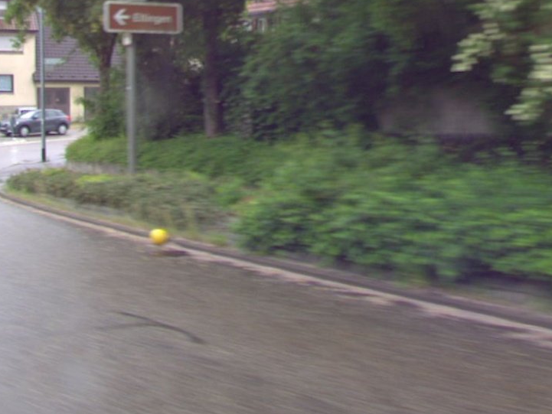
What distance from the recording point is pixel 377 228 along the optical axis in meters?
7.00

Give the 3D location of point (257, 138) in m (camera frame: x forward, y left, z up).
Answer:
(15.53, 0.37, 1.37)

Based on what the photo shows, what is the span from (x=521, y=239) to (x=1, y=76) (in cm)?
5430

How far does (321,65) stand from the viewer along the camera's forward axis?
11503 mm

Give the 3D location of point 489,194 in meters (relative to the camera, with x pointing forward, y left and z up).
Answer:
(6.62, -1.83, 0.11)

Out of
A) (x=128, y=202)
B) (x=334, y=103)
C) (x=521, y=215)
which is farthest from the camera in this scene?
(x=334, y=103)

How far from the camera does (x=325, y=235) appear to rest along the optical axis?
299 inches

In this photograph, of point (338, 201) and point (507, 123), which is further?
point (507, 123)

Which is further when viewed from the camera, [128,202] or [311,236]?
[128,202]

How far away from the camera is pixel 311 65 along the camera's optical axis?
11.4m

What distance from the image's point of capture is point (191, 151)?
15.7 m

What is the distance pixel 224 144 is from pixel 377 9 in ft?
19.1

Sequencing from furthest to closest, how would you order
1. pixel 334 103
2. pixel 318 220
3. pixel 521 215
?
pixel 334 103 > pixel 318 220 > pixel 521 215

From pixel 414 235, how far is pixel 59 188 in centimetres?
828

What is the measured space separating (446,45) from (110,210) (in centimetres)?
544

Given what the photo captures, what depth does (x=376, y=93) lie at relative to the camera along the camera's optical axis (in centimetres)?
1135

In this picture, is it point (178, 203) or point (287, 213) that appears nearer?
point (287, 213)

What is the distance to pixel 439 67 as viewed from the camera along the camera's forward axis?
1032 centimetres

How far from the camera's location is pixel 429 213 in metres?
6.61

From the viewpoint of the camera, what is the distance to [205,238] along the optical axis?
9.07 m

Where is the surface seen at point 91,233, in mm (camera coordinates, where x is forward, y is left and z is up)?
(10860, 2618, -348)

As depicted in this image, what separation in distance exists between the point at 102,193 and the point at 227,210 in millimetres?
3090

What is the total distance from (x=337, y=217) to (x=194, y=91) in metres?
11.2
